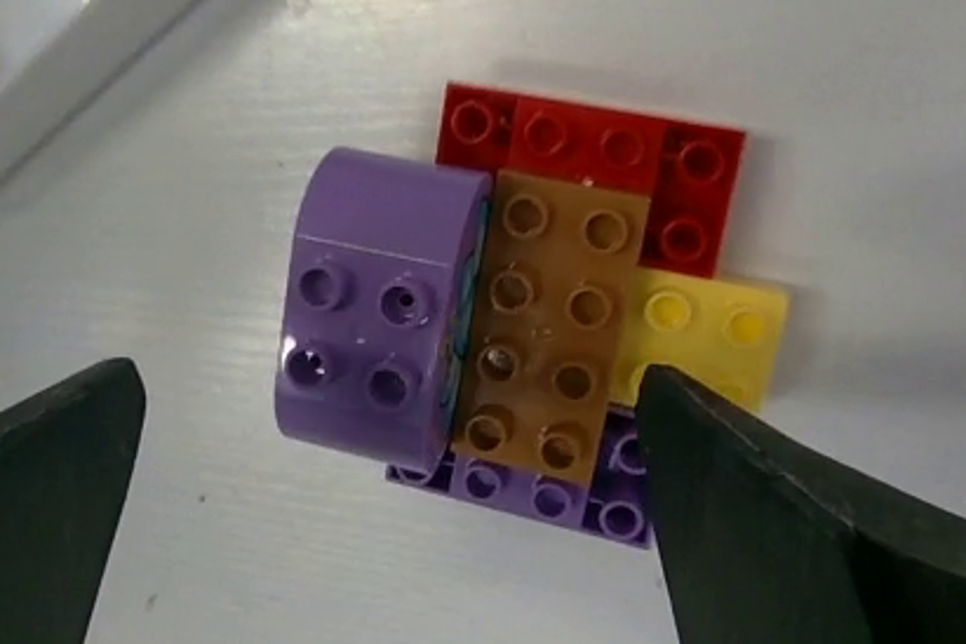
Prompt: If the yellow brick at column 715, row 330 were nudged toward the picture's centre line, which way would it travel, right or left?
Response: Left

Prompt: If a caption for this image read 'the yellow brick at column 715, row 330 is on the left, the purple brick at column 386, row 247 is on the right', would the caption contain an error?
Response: Yes

